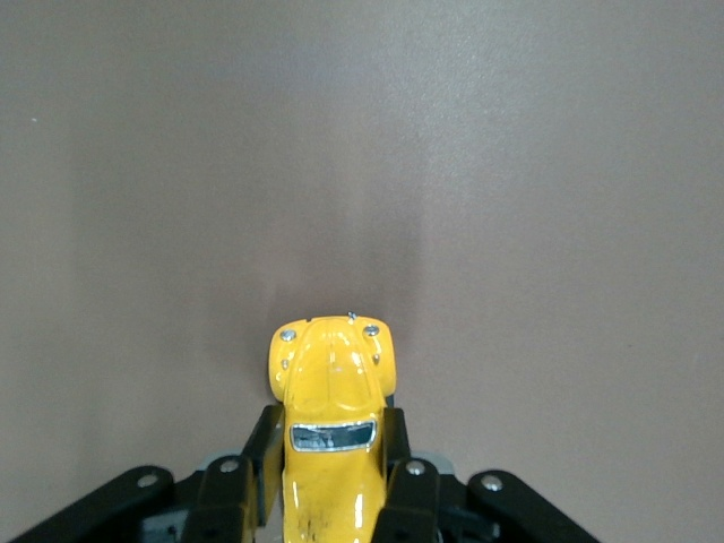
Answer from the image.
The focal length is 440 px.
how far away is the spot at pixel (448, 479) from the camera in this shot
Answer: 12.0 cm
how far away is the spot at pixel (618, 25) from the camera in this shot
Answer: 17.5 cm
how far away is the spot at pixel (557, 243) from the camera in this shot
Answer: 17.8 cm
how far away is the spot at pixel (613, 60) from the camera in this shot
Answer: 17.6 cm
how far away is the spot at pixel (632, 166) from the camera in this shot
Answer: 17.8 cm
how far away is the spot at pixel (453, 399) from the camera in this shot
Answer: 17.9 cm
